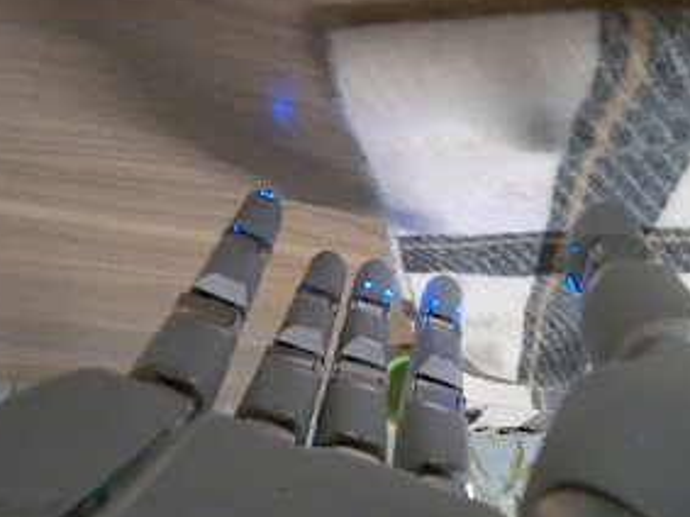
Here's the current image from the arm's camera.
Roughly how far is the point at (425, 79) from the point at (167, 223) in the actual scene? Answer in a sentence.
The distance from the point at (425, 79) to the point at (167, 223) is 14.8 centimetres.
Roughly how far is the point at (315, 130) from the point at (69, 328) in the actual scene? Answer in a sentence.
The distance from the point at (315, 130) to the point at (69, 328) is 32.7 centimetres.
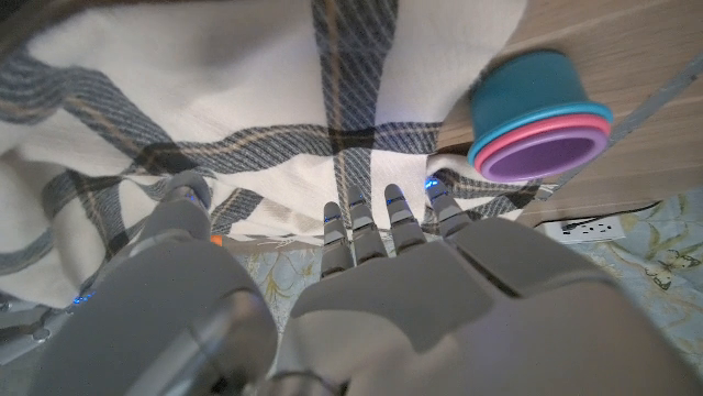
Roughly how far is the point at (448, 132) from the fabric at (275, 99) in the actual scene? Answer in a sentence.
The distance from the point at (448, 132) to the fabric at (275, 99) is 15.1 centimetres.
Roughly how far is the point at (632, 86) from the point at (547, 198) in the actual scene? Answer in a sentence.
The distance from the point at (632, 86) to the point at (547, 198) is 28.1 centimetres.
